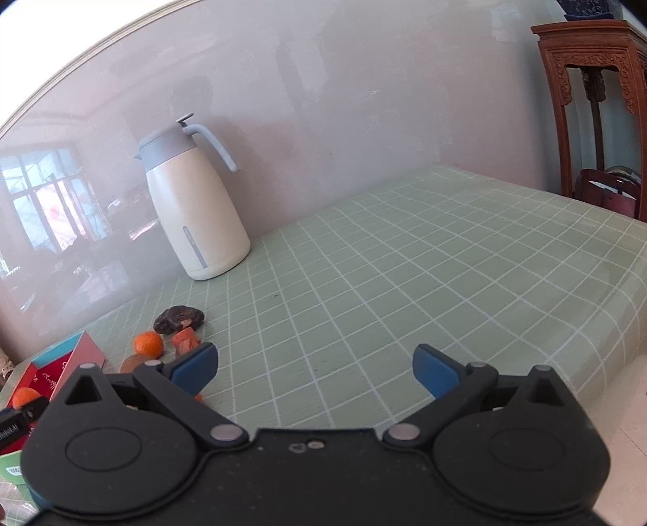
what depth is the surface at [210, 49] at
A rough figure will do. Looks like 430 millimeters.
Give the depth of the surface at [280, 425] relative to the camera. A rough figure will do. About 199 millimeters from the camera.
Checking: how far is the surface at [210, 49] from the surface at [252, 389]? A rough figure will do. ~576 millimeters
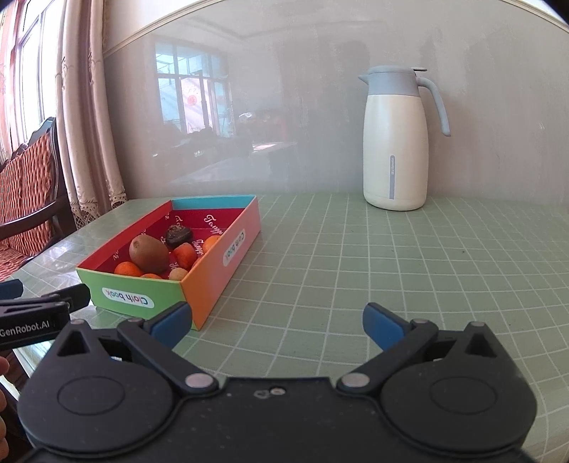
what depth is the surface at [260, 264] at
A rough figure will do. Looks like 332 millimeters.
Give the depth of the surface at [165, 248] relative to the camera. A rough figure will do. About 317 millimeters from the camera.
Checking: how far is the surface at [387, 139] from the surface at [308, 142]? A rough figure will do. ~208 millimeters
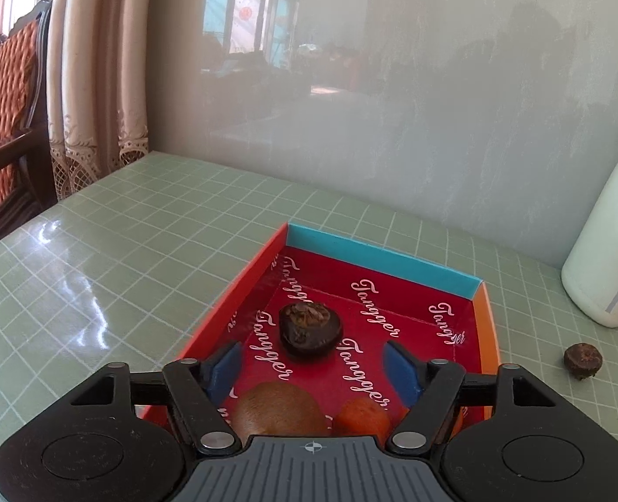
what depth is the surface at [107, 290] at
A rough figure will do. Looks like 239 millimeters.
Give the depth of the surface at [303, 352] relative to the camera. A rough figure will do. About 204 millimeters from the camera.
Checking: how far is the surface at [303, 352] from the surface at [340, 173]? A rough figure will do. ~328 millimeters
